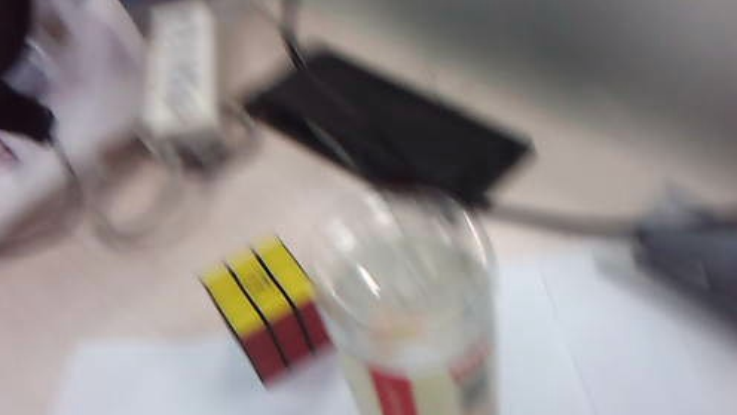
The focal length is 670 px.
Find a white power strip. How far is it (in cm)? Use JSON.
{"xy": [182, 119], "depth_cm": 55.7}
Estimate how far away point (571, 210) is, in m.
0.505
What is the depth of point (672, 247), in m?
0.434
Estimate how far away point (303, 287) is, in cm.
41.9
